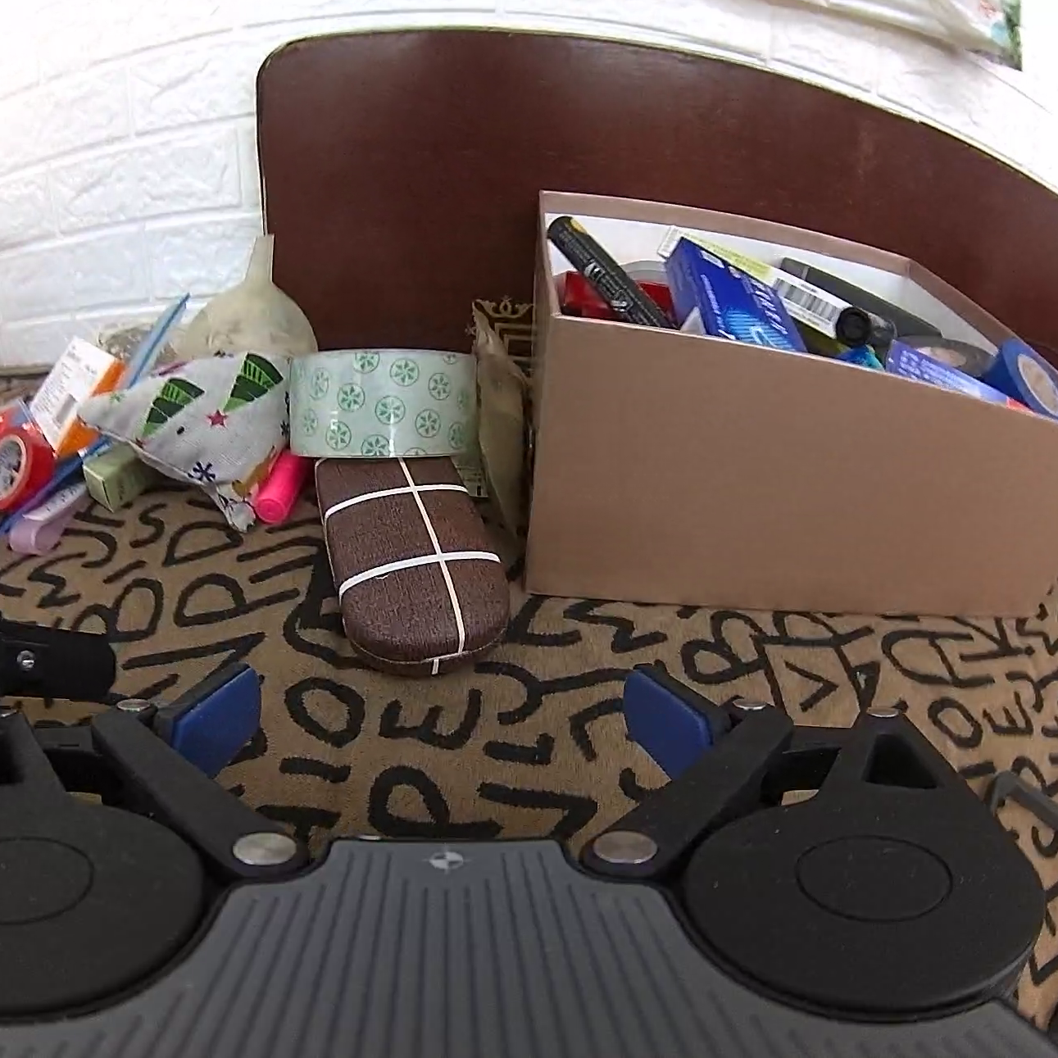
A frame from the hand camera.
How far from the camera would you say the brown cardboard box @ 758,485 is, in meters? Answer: 0.202 m
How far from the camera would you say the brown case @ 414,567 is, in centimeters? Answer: 21.7 cm
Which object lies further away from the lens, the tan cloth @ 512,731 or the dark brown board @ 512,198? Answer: the dark brown board
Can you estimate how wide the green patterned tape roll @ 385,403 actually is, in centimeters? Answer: 4.6 cm
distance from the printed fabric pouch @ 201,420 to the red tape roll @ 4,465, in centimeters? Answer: 13.8 cm
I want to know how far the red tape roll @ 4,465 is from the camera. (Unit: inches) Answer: 11.1 in
